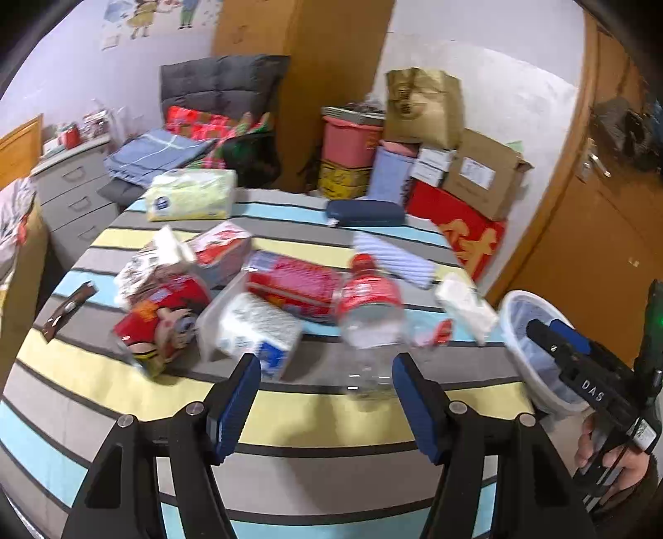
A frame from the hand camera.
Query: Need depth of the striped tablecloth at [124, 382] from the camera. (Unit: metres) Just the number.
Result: 0.146
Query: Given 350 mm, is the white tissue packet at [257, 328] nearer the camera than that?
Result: Yes
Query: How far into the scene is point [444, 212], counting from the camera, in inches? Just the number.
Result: 33.9
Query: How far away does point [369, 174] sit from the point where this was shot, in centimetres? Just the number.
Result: 104.1
